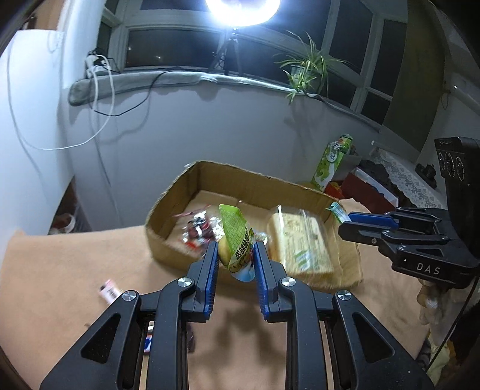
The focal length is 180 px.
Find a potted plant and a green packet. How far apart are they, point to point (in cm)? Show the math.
Potted plant: pixel (309, 72), depth ≈ 51.2 cm
Green packet: pixel (235, 245), depth ≈ 10.0 cm
Gap across the image ≈ 55.0 cm
Depth gap = 51.2 − 10.0 = 41.2 cm
Total distance = √(gap across the image² + depth gap²) = √(55.0² + 41.2²) = 68.7 cm
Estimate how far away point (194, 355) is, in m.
0.134
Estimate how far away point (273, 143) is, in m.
0.713
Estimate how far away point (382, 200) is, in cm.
63.4
